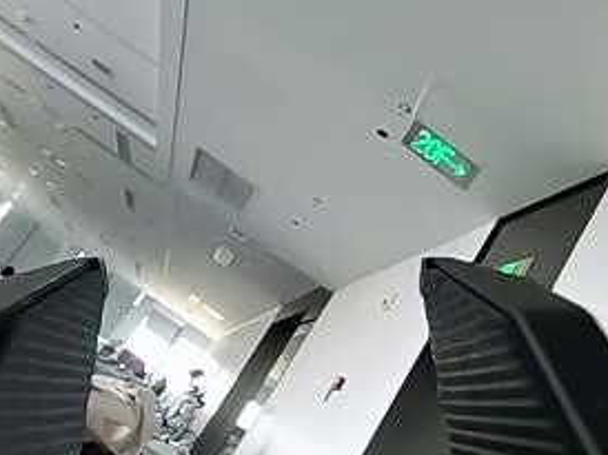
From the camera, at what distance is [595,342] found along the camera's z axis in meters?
0.07

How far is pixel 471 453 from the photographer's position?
86 millimetres

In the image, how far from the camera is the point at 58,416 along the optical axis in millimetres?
85

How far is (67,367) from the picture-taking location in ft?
0.29

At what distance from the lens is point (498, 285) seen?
8.3 cm

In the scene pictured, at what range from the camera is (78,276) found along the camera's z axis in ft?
0.30

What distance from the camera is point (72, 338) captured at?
8.9 cm
